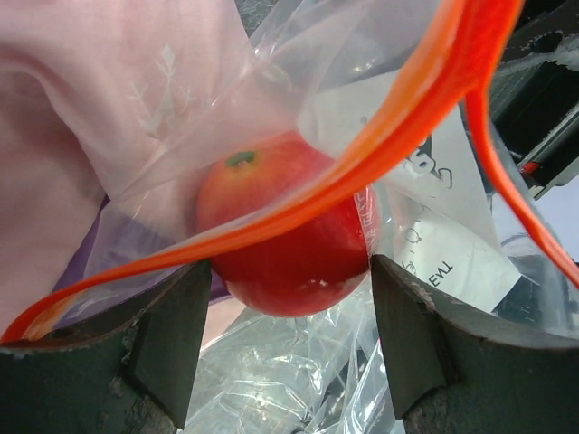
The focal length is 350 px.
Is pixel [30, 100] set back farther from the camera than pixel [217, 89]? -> nope
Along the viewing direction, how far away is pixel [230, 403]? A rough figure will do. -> about 195 mm
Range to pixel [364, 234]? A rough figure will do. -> about 136 mm
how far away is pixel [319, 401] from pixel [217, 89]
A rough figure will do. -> about 235 mm
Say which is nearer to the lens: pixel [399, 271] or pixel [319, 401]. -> pixel [399, 271]
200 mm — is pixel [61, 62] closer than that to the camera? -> yep
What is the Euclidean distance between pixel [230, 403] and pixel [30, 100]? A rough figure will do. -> about 172 mm
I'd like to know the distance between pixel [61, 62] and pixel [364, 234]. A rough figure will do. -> about 106 mm
